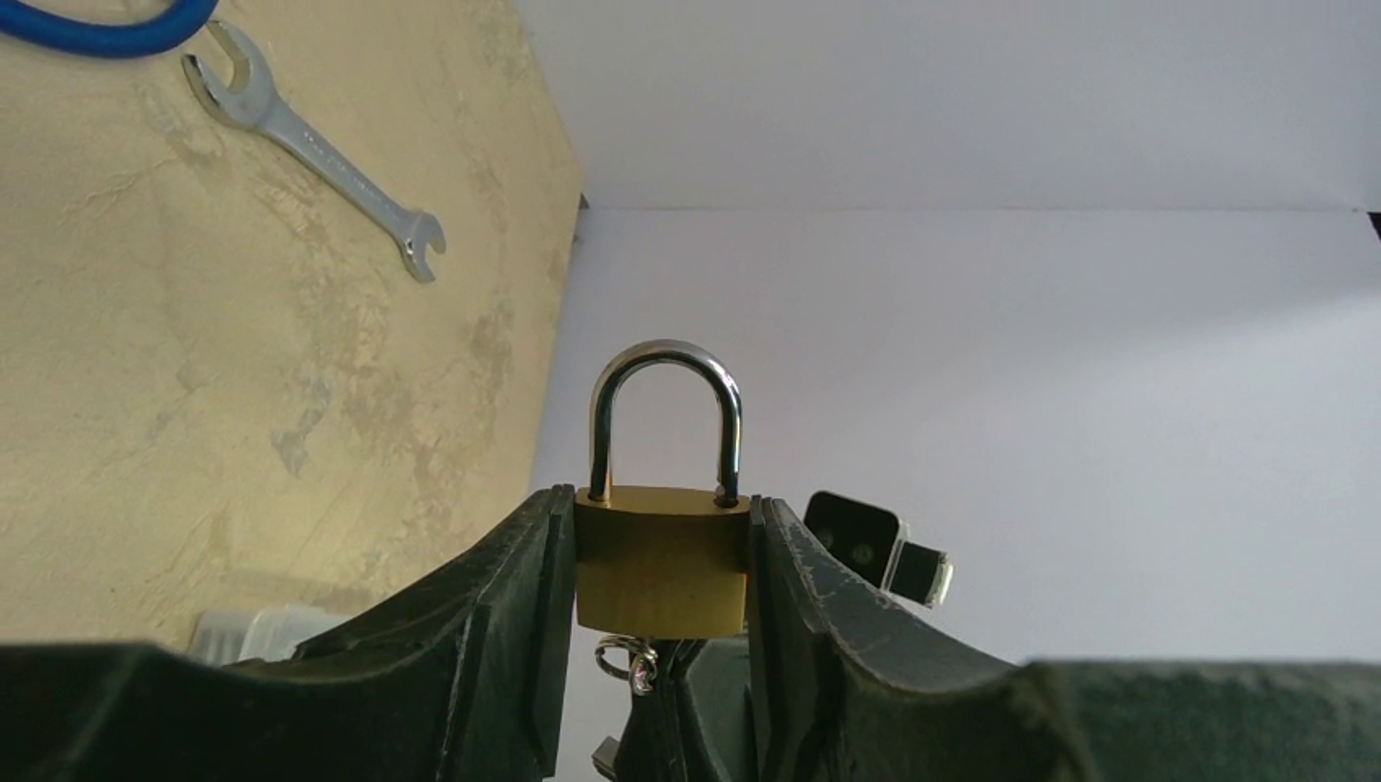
A gripper closing on the small brass padlock at x=660, y=561 needs an opening of about 3.3 cm.
The length of the small brass padlock at x=660, y=561 is about 6.1 cm.
